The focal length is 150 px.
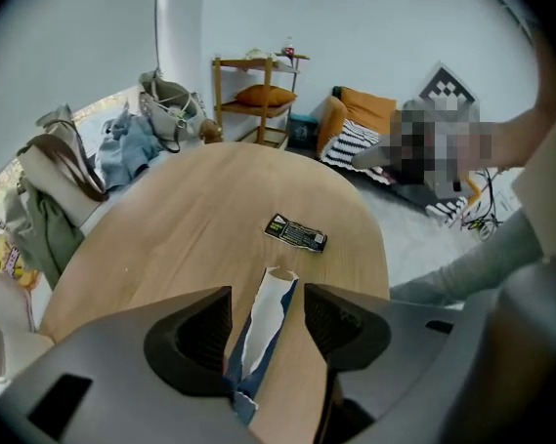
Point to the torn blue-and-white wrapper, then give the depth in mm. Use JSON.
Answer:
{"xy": [272, 306], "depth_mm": 133}

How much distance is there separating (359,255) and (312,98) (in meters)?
1.55

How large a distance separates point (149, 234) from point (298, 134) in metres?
1.44

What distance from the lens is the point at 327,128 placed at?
83.6 centimetres

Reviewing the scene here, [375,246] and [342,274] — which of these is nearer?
[342,274]

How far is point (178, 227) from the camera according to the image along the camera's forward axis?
0.19 meters

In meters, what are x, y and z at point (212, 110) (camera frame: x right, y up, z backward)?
(-0.305, 0.533, -0.559)

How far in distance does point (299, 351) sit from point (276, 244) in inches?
5.40

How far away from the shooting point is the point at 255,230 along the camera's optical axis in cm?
21.6

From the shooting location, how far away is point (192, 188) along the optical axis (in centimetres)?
24.2

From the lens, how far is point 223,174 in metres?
0.28

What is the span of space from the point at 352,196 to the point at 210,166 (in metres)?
0.32

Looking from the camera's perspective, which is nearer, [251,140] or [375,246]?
[375,246]

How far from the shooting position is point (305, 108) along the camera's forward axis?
122.8 centimetres

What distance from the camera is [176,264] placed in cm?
16.3

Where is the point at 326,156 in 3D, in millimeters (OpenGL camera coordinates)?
(337, 443, -934)

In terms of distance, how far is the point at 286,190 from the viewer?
278 mm

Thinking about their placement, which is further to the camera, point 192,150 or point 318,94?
point 318,94
